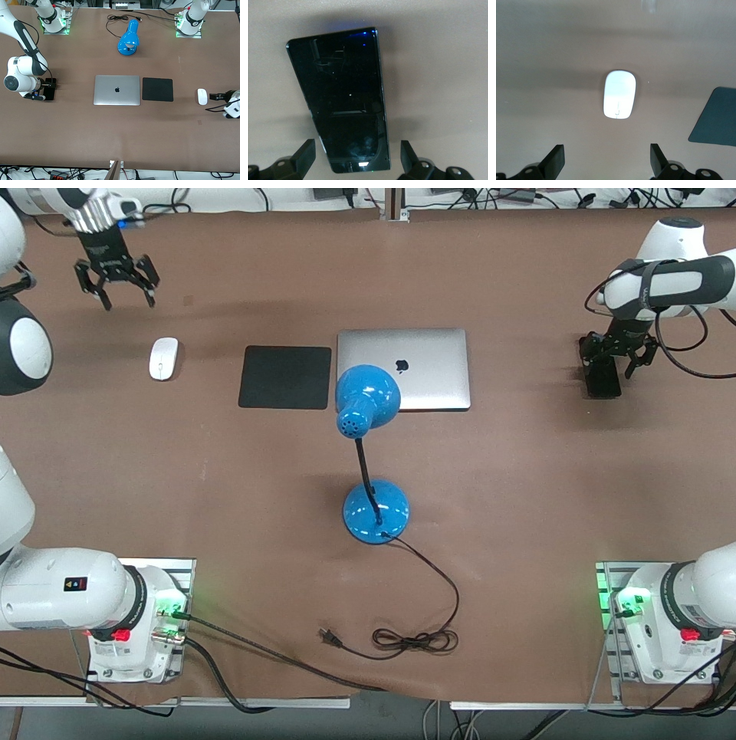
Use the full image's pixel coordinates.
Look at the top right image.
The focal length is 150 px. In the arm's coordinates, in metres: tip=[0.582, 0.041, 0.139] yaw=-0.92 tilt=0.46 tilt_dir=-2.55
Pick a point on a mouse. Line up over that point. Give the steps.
Mouse: pixel (620, 95)
Where the gripper would land: (613, 88)
Gap right in the picture ≈ 0.013 m
Gap up in the picture ≈ -0.012 m
Picture right, in the arm's axes = (cos(yaw), sin(yaw)) = (cos(-0.92), sin(-0.92)) = (0.606, -0.796)
Picture up, in the arm's axes = (-sin(yaw), cos(yaw)) = (0.796, 0.606)
Move = gap right · picture right + gap up · picture up = 0.013 · (0.606, -0.796) + (-0.012) · (0.796, 0.606) = (-0.002, -0.018) m
Target = tip + move = (0.582, 0.041) + (-0.002, -0.018) = (0.580, 0.023) m
Length of the move = √((-0.002)² + (-0.018)²) = 0.018 m
Lined up to begin with (within 0.02 m)? 0.018 < 0.02, so yes
